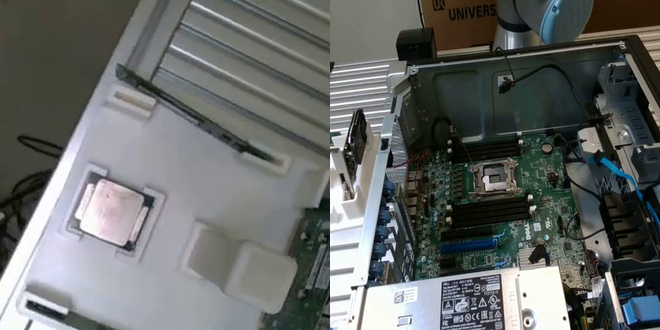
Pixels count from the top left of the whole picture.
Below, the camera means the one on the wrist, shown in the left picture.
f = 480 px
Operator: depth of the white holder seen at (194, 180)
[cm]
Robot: approx. 37.8 cm
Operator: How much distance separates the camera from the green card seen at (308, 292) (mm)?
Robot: approx. 327 mm
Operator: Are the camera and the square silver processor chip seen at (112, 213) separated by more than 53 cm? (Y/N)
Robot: N
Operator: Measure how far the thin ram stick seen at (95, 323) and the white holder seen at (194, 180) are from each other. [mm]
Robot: approx. 134 mm
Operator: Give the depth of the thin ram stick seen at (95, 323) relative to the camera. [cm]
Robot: approx. 35.3 cm
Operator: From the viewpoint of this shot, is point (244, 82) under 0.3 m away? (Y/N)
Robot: N
